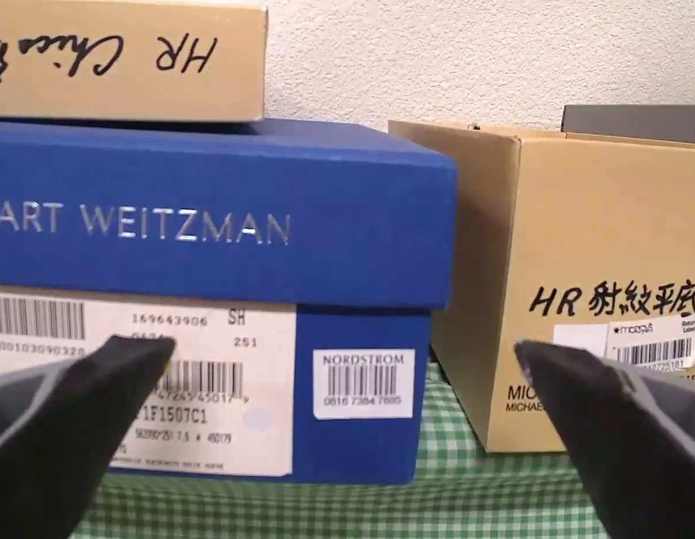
### Between the spot at column 652, row 68 and the spot at column 665, row 442, what's closest to the camera?
spot at column 665, row 442

### which one is more distant the upturned lid at pixel column 54, row 59 or the spot at column 99, row 215
upturned lid at pixel column 54, row 59

### So how far away from us is the spot at column 449, row 92 in this picture? Answer in cm. Digits only.
47.0

### From where this photo was taken, how far away is the spot at column 183, row 251? Answer in cm. Digits only.
14.2

### What depth would a depth sensor at the camera report for the spot at column 349, row 41? Answer in cm. Digits only.
45.0

